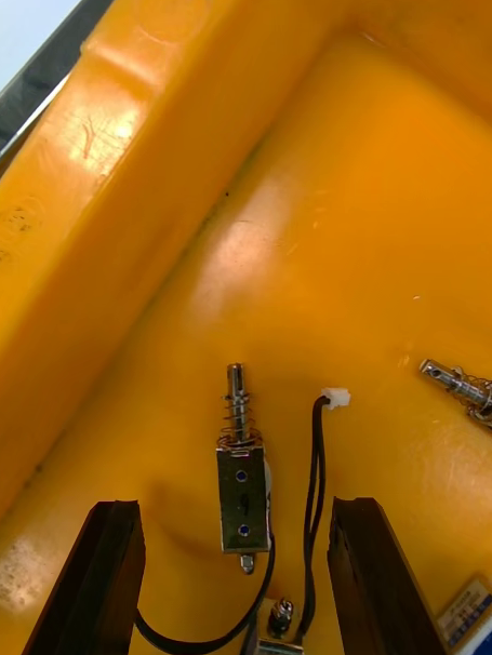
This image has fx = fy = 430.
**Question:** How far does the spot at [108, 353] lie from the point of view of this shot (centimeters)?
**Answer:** The camera is 13.0 cm from the spot at [108, 353].

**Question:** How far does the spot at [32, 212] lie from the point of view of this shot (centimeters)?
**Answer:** The camera is 6.8 cm from the spot at [32, 212].

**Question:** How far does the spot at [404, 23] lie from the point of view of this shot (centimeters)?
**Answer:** The camera is 12.1 cm from the spot at [404, 23].

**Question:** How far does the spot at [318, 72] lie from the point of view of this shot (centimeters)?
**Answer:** The camera is 13.1 cm from the spot at [318, 72].

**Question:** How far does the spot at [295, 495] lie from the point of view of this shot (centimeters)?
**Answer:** The camera is 13.8 cm from the spot at [295, 495].

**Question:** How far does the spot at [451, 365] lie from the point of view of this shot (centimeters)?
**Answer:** The camera is 13.7 cm from the spot at [451, 365].

